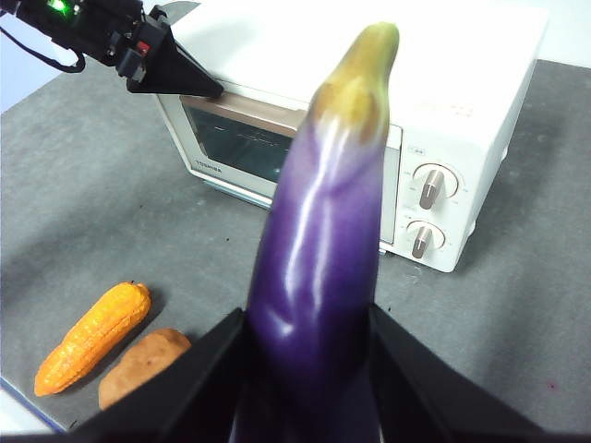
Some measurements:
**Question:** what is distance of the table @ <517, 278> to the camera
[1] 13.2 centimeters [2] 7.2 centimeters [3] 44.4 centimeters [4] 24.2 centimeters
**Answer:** [3] 44.4 centimeters

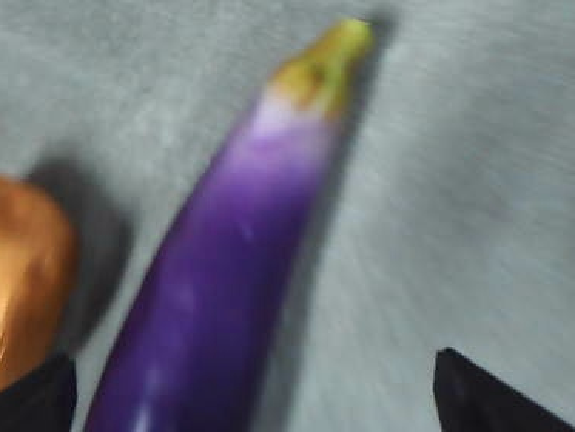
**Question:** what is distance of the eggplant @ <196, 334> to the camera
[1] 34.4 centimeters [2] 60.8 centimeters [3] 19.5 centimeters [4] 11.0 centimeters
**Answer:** [3] 19.5 centimeters

